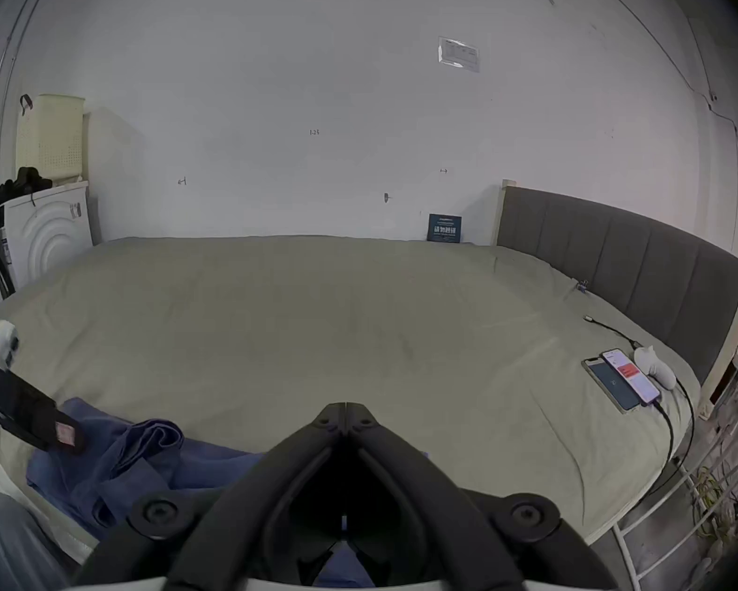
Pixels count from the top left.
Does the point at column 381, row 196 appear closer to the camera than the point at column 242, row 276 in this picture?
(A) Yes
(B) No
B
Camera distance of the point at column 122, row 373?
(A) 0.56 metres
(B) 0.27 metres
B
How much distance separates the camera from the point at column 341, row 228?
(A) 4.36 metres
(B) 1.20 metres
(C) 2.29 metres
B
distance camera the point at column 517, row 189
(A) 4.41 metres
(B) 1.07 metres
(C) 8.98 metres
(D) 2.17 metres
B
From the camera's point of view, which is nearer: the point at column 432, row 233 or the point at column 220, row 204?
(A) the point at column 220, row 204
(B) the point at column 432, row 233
A
